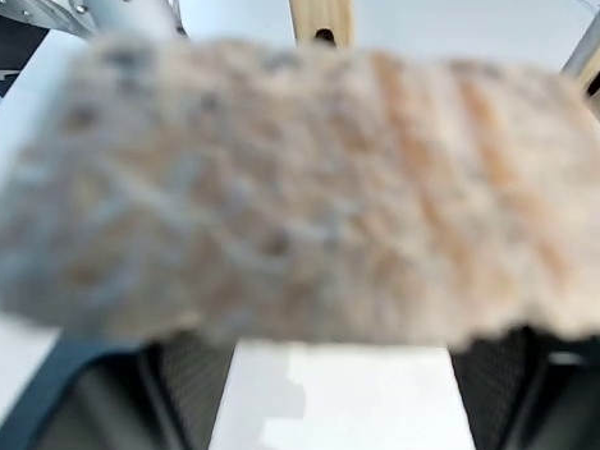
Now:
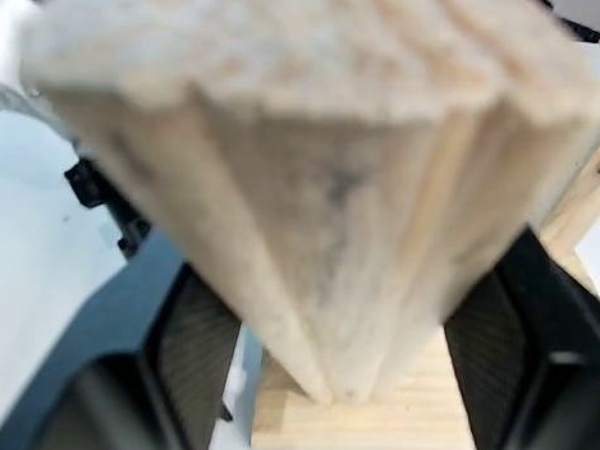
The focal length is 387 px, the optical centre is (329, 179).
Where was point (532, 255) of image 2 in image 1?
on the gripper
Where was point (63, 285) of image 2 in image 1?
hidden
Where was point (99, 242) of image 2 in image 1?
hidden
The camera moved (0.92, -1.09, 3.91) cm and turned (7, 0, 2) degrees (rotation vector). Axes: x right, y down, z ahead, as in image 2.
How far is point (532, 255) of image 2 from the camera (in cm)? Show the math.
Match in image 1: it moves with the camera, so can't triangulate
Depth by eye ~ 6.3 cm
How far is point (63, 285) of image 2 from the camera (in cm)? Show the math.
Match in image 1: hidden, so can't triangulate
Depth by eye ~ 24.2 cm
